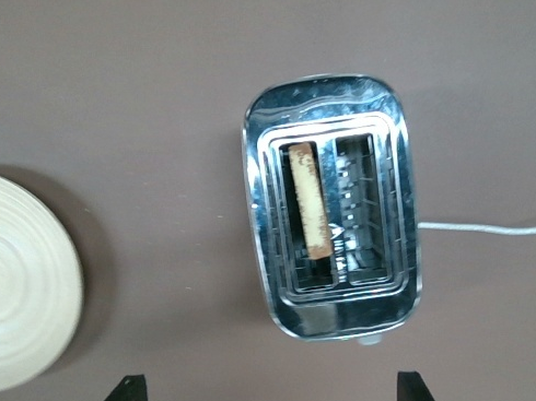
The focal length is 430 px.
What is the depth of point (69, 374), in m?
0.607
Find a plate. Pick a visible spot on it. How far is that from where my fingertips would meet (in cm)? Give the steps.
Where the fingertips would meet: at (273, 380), depth ≈ 16.4 cm
Plate: at (15, 273), depth ≈ 57.8 cm
Ahead = object depth - fingertip depth = 57.8 - 16.4 = 41.4 cm
Right of the fingertips ≈ -38.3 cm
Down from the fingertips ≈ 0.5 cm
Straight-line distance = √(ahead² + right² + down²) = √(41.4² + (-38.3)² + 0.5²) = 56.4 cm
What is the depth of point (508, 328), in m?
0.599
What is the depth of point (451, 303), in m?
0.594
